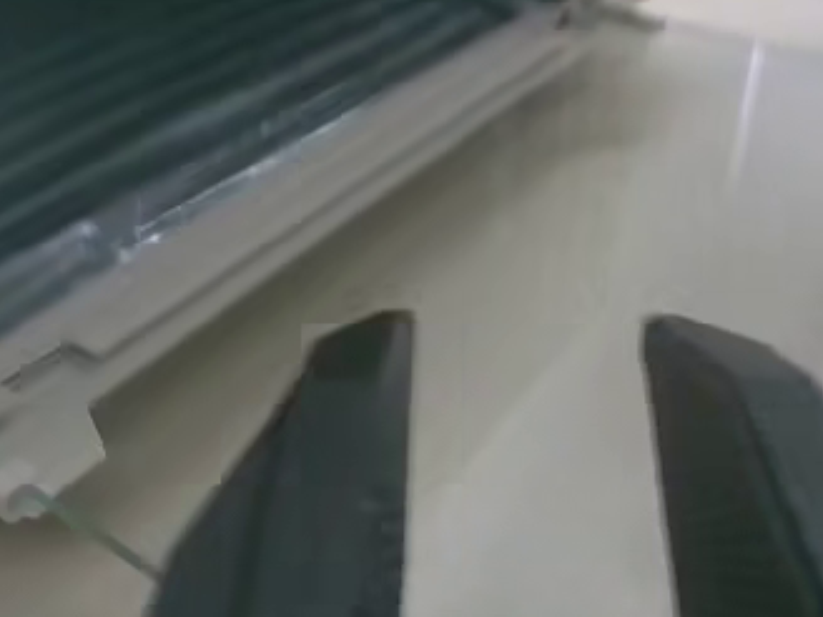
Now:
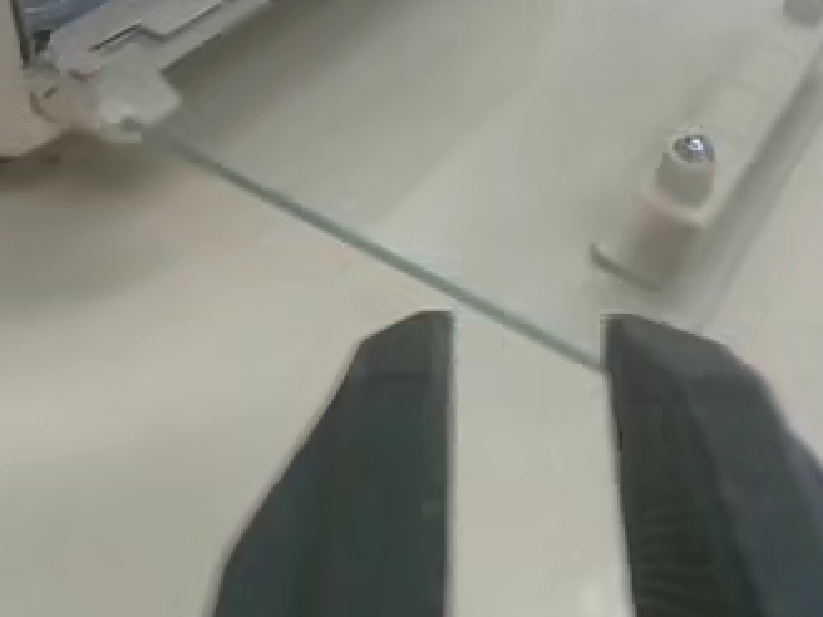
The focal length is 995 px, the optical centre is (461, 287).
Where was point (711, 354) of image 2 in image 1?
on the gripper
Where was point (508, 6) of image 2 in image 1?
[562, 245]
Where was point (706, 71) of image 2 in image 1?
[810, 313]
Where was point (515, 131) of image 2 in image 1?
[571, 408]
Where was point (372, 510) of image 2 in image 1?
on the gripper
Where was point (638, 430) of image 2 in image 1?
on the gripper
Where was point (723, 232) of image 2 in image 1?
out of view
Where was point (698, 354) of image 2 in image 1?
on the gripper
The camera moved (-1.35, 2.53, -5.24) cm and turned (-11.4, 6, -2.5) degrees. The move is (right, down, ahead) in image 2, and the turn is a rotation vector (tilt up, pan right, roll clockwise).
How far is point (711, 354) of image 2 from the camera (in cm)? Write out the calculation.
Same point in image 1: it moves with the camera, so can't triangulate
Estimated depth ≈ 8.1 cm
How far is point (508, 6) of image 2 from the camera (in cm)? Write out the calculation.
Same point in image 1: (562, 245)
Lens distortion: small
With the camera's turn undone = (562, 245) rotated by (11.4, -6, 2.5) degrees = (465, 45)
Disparity in x = 465 − 508 = -43 px
Pixels from centre = 465 − 461 = 4 px
Depth = (focal length × move right − pixels from centre × move ahead) / disparity = (995 × (-1.35) − 4 × (-5.24)) / (-43) = (-1343.25 − (-20.96)) / (-43) = -1322.29 / (-43) = 30.8 cm
